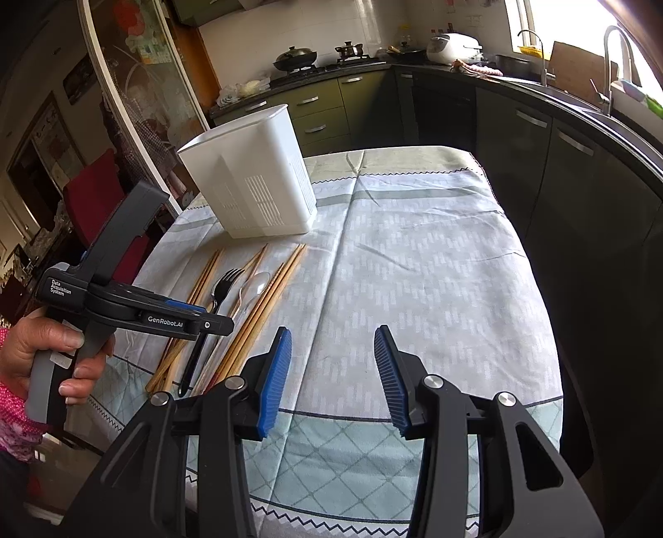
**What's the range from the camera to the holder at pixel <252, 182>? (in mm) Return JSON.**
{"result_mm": 267}

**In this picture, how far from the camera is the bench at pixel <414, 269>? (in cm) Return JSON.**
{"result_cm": 24.5}

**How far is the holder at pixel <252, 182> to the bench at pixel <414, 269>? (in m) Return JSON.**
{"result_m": 0.199}

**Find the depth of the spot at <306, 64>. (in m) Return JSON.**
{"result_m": 1.331}

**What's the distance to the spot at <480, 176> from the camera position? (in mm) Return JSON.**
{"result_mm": 324}

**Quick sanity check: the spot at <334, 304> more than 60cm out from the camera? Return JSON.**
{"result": false}

